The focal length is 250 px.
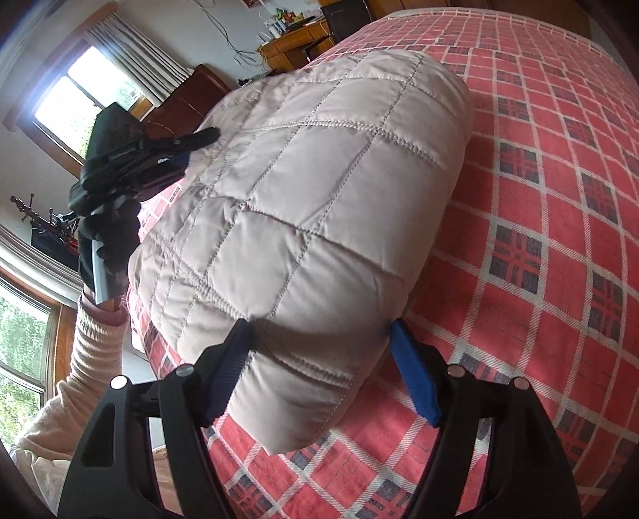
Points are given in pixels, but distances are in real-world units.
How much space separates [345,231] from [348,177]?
33 mm

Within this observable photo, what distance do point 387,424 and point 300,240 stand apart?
14.5 cm

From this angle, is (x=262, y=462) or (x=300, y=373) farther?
(x=262, y=462)

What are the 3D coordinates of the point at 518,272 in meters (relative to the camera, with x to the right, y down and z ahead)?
(0.154, 0.009, 0.146)

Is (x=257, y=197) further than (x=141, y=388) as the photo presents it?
Yes

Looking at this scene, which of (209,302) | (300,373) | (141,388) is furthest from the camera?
(209,302)

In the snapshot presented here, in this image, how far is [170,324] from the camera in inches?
6.16

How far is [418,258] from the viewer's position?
0.433 feet

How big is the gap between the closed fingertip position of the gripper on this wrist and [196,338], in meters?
0.086

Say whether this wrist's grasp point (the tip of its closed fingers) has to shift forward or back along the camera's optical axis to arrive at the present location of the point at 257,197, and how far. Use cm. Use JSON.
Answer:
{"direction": "forward", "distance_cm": 2.7}

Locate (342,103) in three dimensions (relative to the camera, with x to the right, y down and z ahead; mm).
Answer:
(16, -121, 159)

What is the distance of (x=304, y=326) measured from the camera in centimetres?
12.1

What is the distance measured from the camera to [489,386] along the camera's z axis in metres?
0.066

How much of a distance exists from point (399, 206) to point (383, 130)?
5.4 cm

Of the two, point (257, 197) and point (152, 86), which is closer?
point (257, 197)

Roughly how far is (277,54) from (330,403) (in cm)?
335.6

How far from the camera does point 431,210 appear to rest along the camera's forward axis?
13.4 centimetres

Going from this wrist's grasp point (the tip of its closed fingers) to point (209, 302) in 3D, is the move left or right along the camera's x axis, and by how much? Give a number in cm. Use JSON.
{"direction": "left", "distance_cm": 7.4}

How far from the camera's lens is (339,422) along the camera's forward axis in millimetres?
163

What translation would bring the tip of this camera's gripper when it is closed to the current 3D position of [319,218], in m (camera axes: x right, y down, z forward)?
(-0.002, -0.060, 0.002)

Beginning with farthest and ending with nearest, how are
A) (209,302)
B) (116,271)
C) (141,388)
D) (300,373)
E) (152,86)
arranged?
(152,86), (116,271), (209,302), (300,373), (141,388)

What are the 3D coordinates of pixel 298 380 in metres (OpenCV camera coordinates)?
(-0.012, 0.061, 0.116)

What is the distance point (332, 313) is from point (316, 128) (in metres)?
0.129

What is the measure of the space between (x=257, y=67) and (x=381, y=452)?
3544mm

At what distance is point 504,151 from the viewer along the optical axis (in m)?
0.189

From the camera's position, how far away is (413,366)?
0.291 feet

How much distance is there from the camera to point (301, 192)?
5.59 inches
